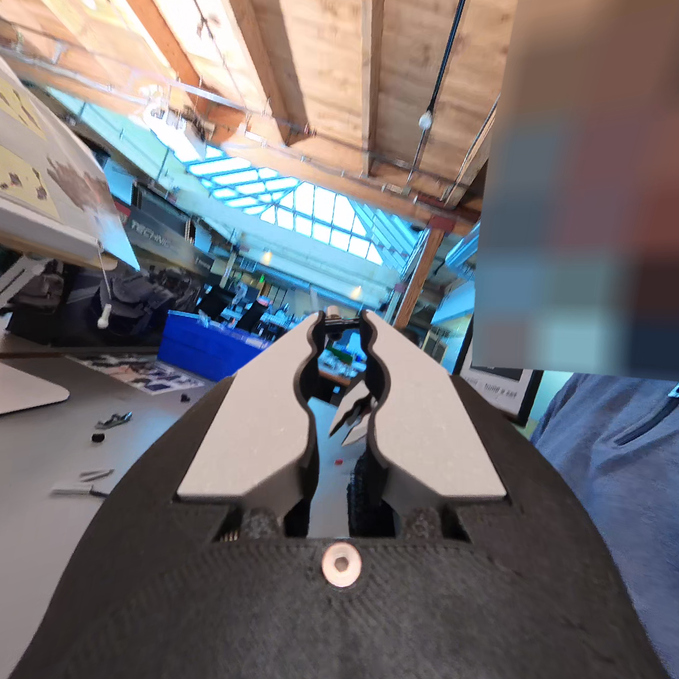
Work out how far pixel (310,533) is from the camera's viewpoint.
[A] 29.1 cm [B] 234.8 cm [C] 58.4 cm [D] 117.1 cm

[A]

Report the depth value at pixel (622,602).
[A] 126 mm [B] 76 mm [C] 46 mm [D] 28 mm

[C]

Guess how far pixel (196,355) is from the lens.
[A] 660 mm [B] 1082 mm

[A]

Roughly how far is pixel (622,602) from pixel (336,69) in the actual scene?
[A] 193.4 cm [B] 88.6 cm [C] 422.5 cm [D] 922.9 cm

[C]

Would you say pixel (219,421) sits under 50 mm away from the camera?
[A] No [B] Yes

[A]

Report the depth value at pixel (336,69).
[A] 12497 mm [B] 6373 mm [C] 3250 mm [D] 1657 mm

[C]

